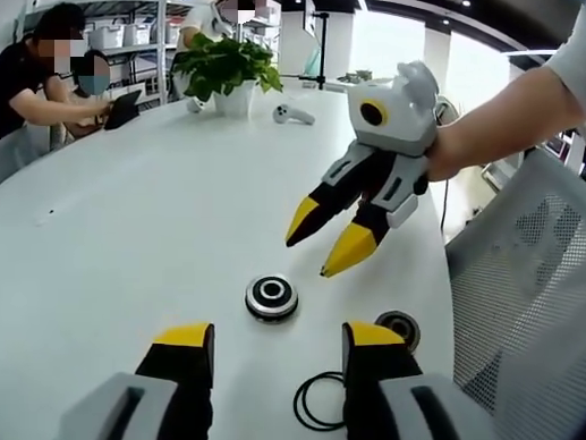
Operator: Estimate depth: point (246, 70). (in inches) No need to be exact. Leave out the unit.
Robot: 24
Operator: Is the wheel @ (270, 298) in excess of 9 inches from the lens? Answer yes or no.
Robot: No.
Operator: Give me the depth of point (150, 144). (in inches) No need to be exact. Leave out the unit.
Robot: 21
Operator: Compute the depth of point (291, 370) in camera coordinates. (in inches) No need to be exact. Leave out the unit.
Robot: 6
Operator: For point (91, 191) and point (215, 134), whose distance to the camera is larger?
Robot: point (215, 134)
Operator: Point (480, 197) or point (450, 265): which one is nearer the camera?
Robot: point (450, 265)
